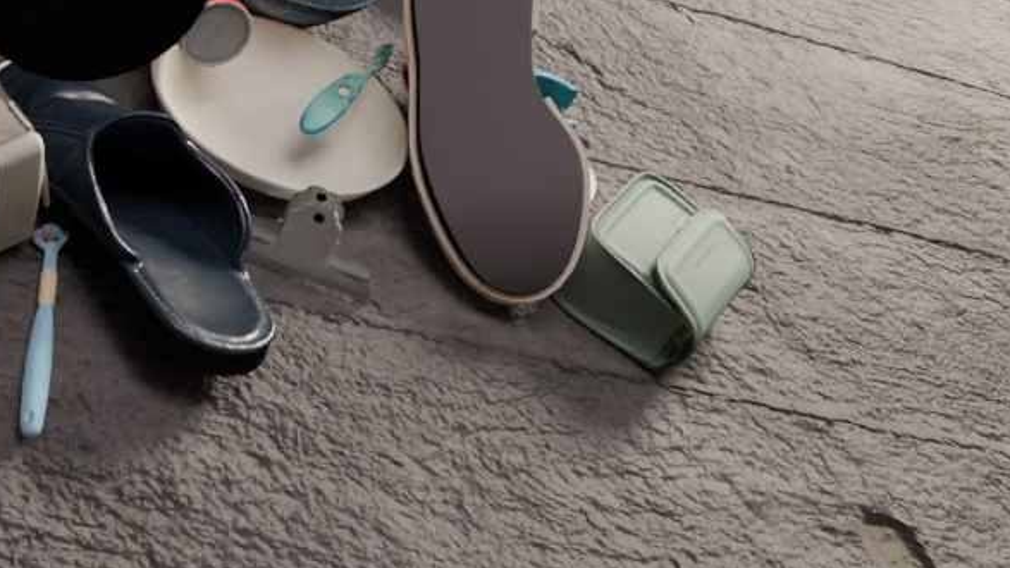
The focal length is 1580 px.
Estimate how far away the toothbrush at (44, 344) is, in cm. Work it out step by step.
Edge pixels: (51, 223), (27, 439)
True span across the line of sight ≈ 11.7 cm
Apparent span = √((51 − 27)² + (439 − 223)²) = 217 px
Distance from the camera = focal length × true span ÷ apparent span = 1580 × 11.7 ÷ 217 = 85.2 cm
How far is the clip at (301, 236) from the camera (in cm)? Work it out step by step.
Edge pixels: (250, 261), (356, 262)
True span across the line of sight ≈ 6.5 cm
Apparent span = √((356 − 250)² + (262 − 261)²) = 106 px
Distance from the camera = focal length × true span ÷ apparent span = 1580 × 6.5 ÷ 106 = 96.9 cm
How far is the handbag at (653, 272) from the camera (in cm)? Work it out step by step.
Edge pixels: (716, 211), (619, 351)
True span across the line of sight ≈ 11.4 cm
Apparent span = √((716 − 619)² + (351 − 211)²) = 170 px
Distance from the camera = focal length × true span ÷ apparent span = 1580 × 11.4 ÷ 170 = 106.0 cm
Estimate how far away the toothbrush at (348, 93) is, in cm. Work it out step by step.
Edge pixels: (301, 132), (392, 46)
True span across the line of sight ≈ 8.5 cm
Apparent span = √((392 − 301)² + (132 − 46)²) = 125 px
Distance from the camera = focal length × true span ÷ apparent span = 1580 × 8.5 ÷ 125 = 107.4 cm
